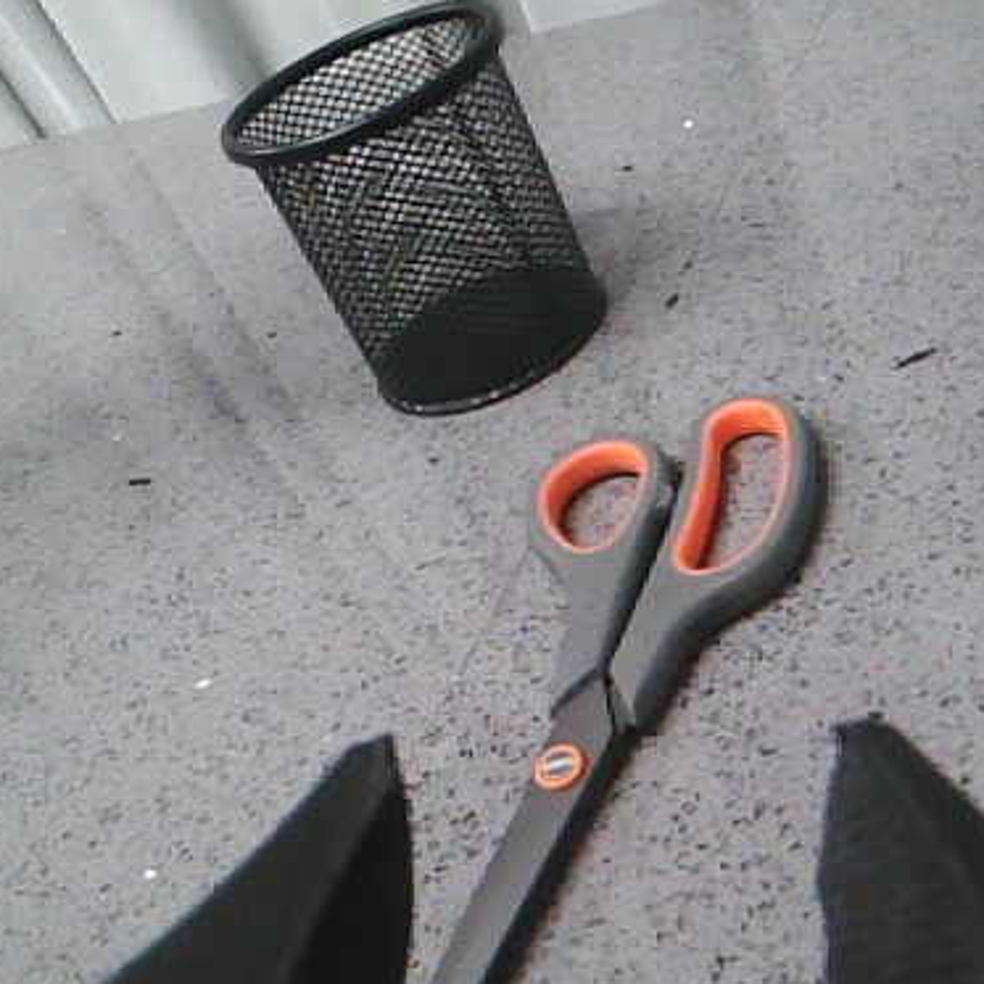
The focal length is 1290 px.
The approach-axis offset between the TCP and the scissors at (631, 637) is 15.8 cm.
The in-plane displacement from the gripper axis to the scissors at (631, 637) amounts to 0.3 cm right and 6.4 cm down.
